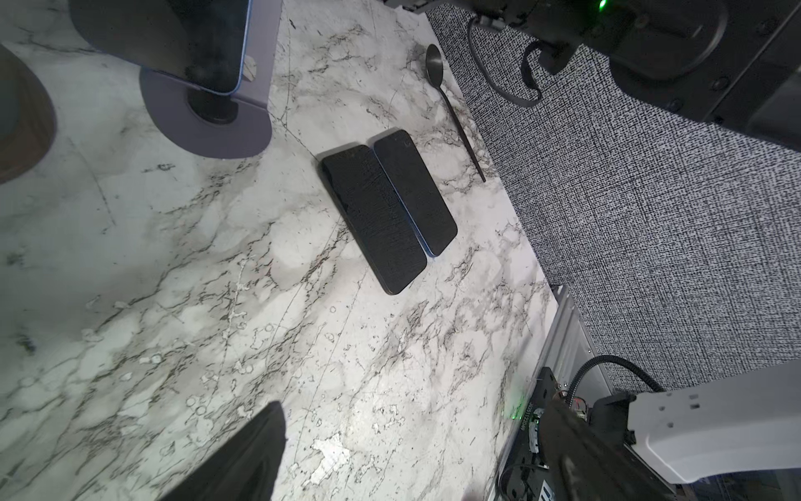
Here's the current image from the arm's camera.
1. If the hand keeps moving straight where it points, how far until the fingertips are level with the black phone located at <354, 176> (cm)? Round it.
23 centimetres
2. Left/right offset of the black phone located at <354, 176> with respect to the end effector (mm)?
56 millimetres left
